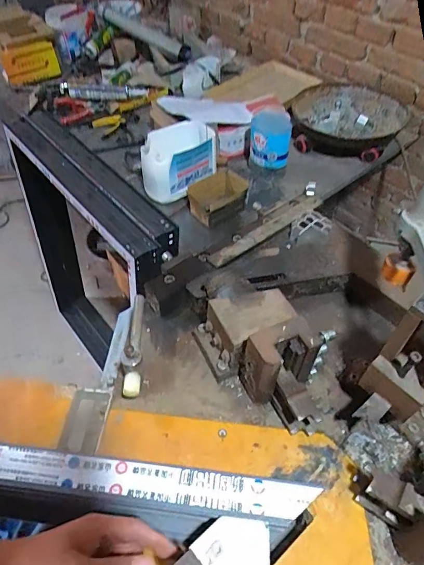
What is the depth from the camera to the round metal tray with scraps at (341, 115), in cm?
121.8
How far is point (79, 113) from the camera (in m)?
1.40
